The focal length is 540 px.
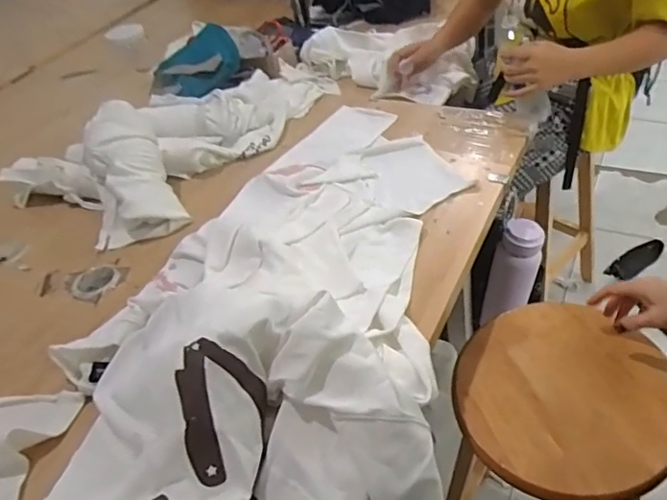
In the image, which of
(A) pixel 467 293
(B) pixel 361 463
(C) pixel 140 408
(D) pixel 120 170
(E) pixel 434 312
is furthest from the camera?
(A) pixel 467 293

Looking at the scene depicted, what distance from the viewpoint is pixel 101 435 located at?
0.618 m

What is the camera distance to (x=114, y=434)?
0.609 m

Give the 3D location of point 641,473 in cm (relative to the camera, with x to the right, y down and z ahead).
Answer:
(34.3, 25.0, 56.5)

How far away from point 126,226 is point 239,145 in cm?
24.6

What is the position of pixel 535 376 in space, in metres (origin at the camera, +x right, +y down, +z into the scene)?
(0.262, 0.165, 0.677)

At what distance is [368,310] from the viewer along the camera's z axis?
656 millimetres

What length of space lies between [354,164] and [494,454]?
0.515 meters

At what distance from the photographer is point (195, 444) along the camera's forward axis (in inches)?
20.72

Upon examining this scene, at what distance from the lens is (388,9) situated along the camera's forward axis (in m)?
1.458

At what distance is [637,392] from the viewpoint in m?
0.626

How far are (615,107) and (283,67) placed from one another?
2.322 feet

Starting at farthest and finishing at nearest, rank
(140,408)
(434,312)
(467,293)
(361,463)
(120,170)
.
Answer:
(467,293), (120,170), (434,312), (140,408), (361,463)

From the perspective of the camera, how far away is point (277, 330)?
0.568 m

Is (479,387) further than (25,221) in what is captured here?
No

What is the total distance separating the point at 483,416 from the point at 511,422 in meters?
0.034

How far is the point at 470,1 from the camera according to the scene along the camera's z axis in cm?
121.2

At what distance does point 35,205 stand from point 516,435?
91.7 cm

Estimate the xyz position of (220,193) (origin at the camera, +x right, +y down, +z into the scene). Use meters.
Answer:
(-0.193, -0.099, 0.978)

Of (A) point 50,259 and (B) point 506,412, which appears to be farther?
(A) point 50,259

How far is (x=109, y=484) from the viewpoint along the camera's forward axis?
0.561 metres

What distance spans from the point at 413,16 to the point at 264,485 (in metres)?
1.341

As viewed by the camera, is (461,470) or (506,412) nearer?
(506,412)
